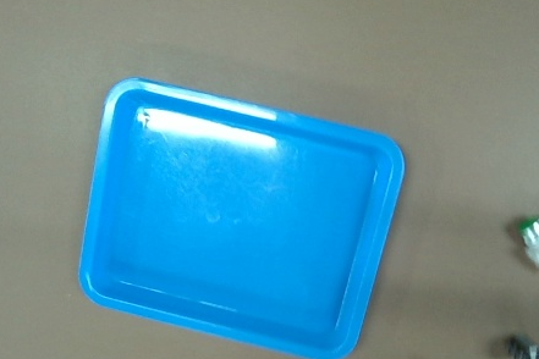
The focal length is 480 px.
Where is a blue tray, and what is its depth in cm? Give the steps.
Pixel: (240, 216)
Opposite edges: (92, 186), (381, 254)
Size in pixels = √((381 - 92)² + (254 - 186)²) = 297 px
Real size ≈ 33.4 cm
Distance from the camera = focal length · real size / size in pixels = 480 · 33.4 / 297 = 54.0 cm
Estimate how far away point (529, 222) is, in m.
0.51
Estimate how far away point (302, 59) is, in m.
0.52
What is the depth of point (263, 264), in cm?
56.0
